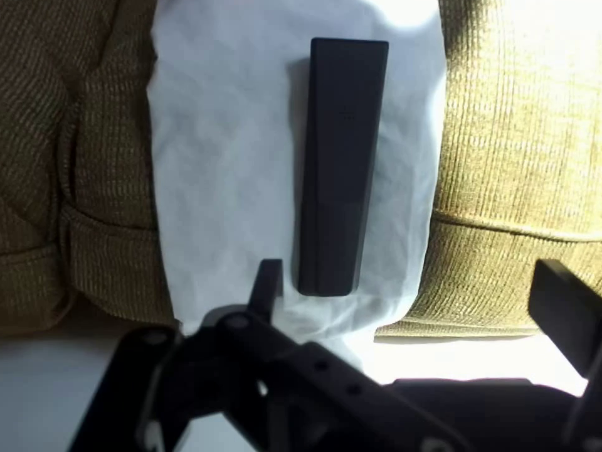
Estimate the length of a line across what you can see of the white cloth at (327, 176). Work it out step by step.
True span ≈ 18.4 cm
Endpoints: (154, 176), (436, 176)
Span in pixels = 436 - 154 = 282 px
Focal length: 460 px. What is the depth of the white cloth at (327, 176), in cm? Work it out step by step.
Depth = focal length · true span / span in pixels = 460 · 18.4 / 282 = 30.0 cm
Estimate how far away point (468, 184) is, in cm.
31.8
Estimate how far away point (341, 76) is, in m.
0.272
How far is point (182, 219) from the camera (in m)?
0.297
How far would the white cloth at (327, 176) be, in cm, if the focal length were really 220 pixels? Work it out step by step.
Depth = focal length · true span / span in pixels = 220 · 18.4 / 282 = 14.4 cm
